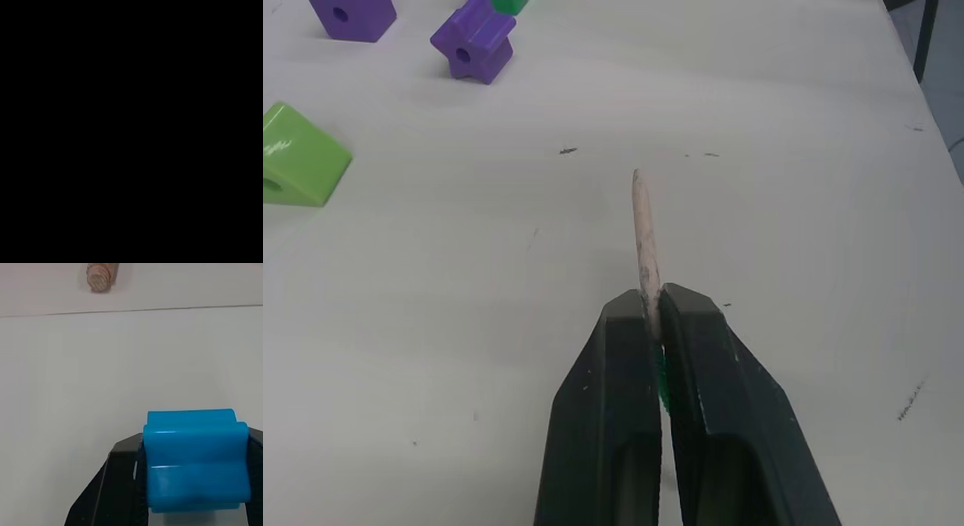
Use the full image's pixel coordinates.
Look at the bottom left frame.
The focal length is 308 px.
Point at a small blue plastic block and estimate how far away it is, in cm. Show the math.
Location: (195, 459)
Edges: (195, 410), (199, 510)
Span in the image = √((199 - 195)² + (510 - 410)²) = 100 px
Real span ≈ 2.8 cm
Depth = focal length · real span / span in the image = 308 · 2.8 / 100 = 8.6 cm
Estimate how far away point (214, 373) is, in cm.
15.6
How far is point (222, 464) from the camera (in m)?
0.087
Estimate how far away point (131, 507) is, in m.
0.064
